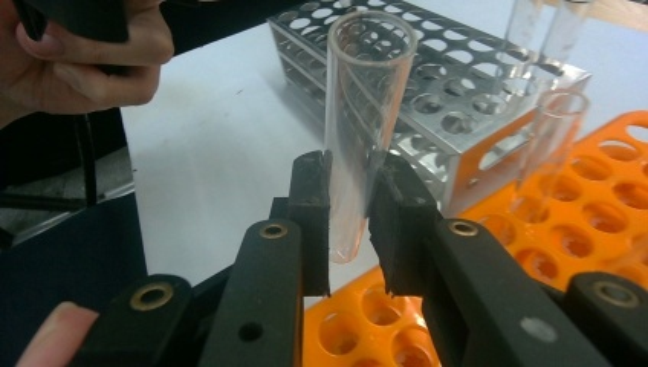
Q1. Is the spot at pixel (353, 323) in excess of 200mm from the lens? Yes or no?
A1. No.

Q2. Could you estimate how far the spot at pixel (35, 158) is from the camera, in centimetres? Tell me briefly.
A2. The depth of the spot at pixel (35, 158) is 128.2cm.

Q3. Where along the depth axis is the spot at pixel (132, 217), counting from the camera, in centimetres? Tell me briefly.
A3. The range from the camera to the spot at pixel (132, 217) is 33.3cm.

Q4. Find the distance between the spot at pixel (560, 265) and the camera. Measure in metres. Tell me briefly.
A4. The z-distance from the camera to the spot at pixel (560, 265) is 0.146m.

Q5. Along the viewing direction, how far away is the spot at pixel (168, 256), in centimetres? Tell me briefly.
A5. The spot at pixel (168, 256) appears at a camera distance of 24.7cm.

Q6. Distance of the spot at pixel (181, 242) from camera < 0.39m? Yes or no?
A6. Yes.

